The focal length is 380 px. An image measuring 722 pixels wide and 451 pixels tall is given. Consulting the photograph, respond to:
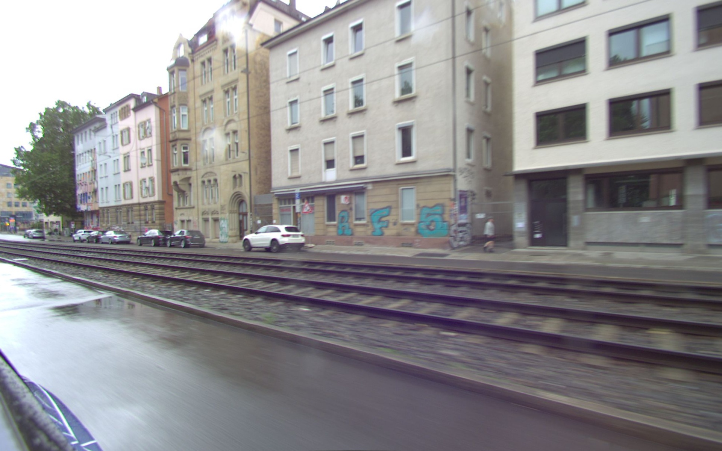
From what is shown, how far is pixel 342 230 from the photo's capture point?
2415 cm

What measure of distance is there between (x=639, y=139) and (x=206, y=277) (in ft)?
58.8

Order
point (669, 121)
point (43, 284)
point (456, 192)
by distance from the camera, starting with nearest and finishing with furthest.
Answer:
point (43, 284), point (669, 121), point (456, 192)

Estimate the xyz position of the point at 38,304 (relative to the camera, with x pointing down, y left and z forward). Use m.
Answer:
(1.65, 6.69, 7.92)

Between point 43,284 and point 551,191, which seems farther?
point 551,191

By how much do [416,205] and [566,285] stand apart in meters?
12.4

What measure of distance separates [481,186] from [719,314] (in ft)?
57.8

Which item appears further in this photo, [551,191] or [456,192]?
[551,191]

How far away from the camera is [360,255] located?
20474mm

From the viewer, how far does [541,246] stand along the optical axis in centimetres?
1884

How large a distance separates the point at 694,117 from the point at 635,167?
2.54 metres

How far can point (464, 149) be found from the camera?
21038mm

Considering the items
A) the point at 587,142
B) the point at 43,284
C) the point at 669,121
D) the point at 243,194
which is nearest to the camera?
the point at 43,284

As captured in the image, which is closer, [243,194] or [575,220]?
[575,220]

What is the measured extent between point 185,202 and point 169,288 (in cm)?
3118

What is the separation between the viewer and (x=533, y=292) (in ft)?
25.2

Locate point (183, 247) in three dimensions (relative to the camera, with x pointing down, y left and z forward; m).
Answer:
(1.78, 13.68, 29.85)

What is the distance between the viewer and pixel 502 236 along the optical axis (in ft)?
83.6

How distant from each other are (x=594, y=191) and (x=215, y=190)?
95.4 ft

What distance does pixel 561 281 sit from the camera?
8720 millimetres

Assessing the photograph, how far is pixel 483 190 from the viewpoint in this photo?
23.0 m

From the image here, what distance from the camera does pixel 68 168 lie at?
220 ft

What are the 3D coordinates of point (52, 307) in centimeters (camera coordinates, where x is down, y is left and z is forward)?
(164, 612, 758)
